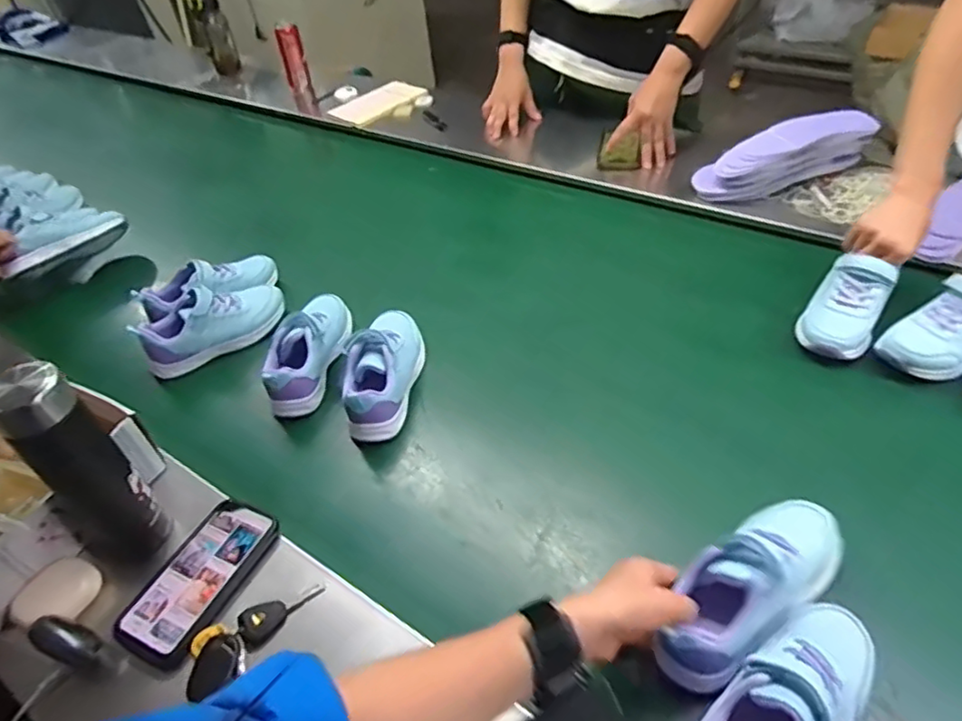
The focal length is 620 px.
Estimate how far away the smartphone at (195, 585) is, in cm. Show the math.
Edges: (256, 508), (138, 657)
True size across the line of sight ≈ 18.7 cm
Size in pixels = sqrt((256 - 138)^2 + (657 - 508)^2) = 190 px
Distance = focal length * true size / size in pixels = 620 * 18.7 / 190 = 61.0 cm
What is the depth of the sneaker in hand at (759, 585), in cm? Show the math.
Edges: (660, 669), (829, 511)
True size across the line of sight ≈ 19.6 cm
Size in pixels = sqrt((829 - 660)^2 + (669 - 511)^2) = 231 px
Distance = focal length * true size / size in pixels = 620 * 19.6 / 231 = 52.6 cm
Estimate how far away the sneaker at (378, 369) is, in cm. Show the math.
Edges: (389, 310), (377, 443)
True size across the line of sight ≈ 16.8 cm
Size in pixels = sqrt((389 - 377)^2 + (443 - 310)^2) = 134 px
Distance = focal length * true size / size in pixels = 620 * 16.8 / 134 = 77.7 cm
